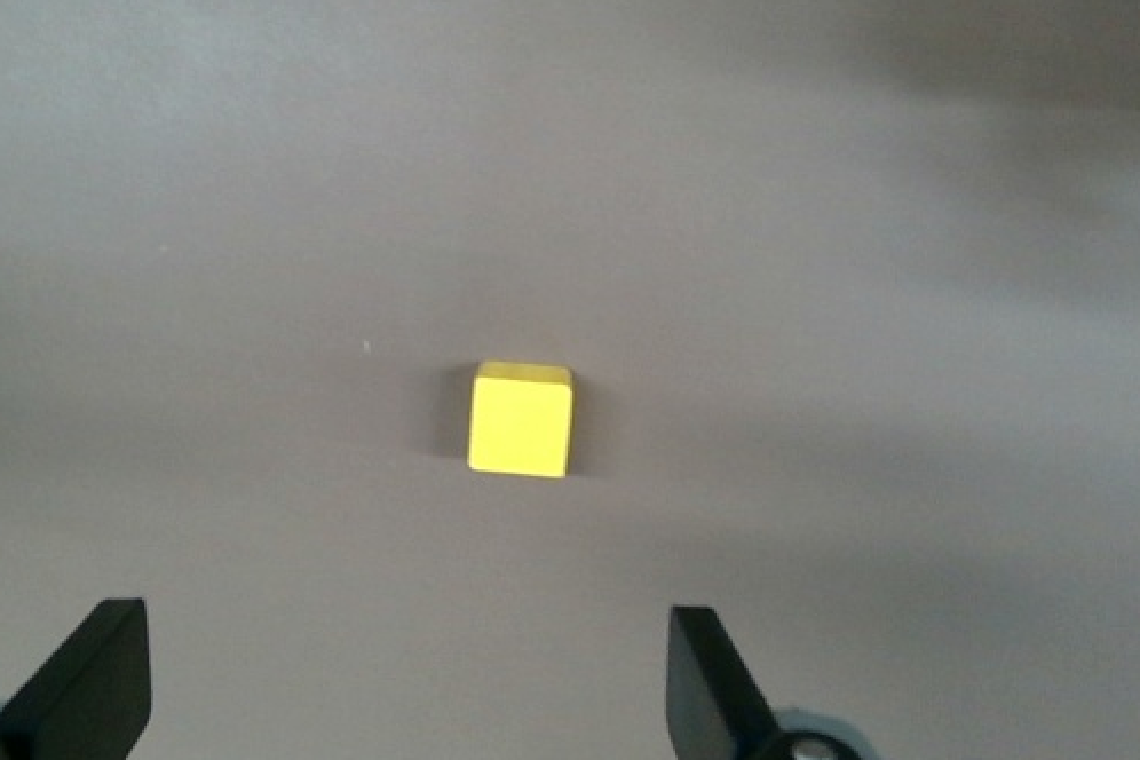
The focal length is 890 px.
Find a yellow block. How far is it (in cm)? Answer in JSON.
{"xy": [523, 399], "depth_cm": 44.9}
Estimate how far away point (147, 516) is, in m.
0.533
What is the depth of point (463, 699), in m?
0.527
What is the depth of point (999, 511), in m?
0.481
